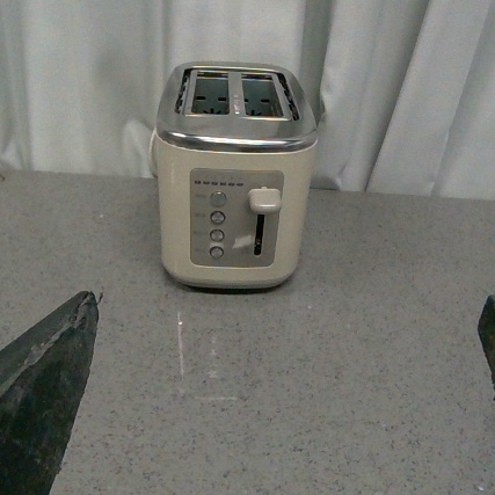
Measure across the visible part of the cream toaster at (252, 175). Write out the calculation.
Actual size: about 14.1 cm
Endpoints: (158, 175), (310, 175)
Apparent size = 310 - 158 = 152 px
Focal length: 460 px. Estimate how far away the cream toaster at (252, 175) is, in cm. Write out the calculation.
Distance = focal length * actual size / apparent size = 460 * 14.1 / 152 = 42.7 cm
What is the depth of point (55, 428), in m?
0.082
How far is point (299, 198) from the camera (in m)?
0.439
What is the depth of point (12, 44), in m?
0.629
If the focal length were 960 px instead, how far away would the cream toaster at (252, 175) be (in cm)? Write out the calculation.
Distance = focal length * actual size / apparent size = 960 * 14.1 / 152 = 89.1 cm
